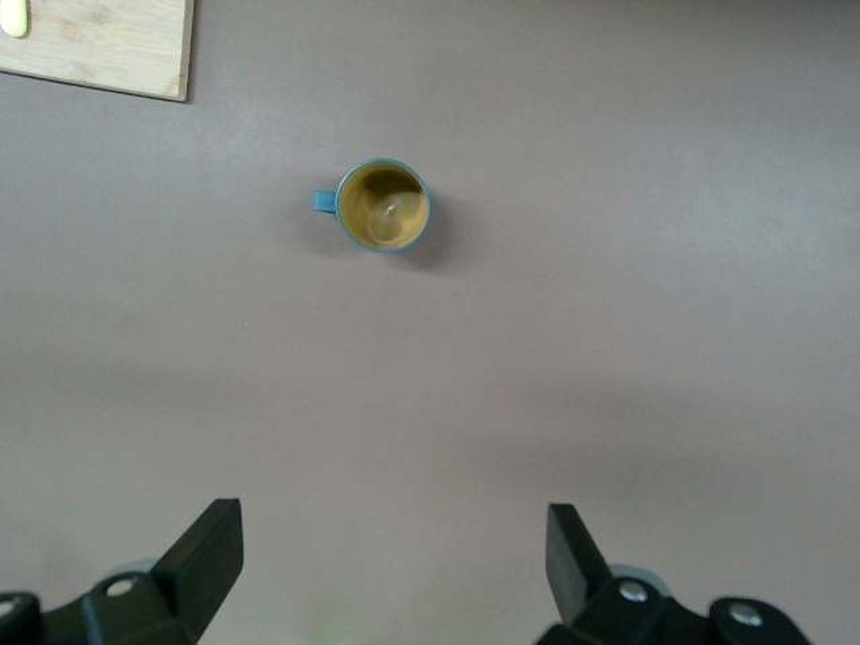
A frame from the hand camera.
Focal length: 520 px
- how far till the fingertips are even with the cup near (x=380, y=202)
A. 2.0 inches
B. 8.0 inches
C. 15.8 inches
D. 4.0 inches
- C.
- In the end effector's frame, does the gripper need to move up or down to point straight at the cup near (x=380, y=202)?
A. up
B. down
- A.
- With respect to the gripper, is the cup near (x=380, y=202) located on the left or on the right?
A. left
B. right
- A.
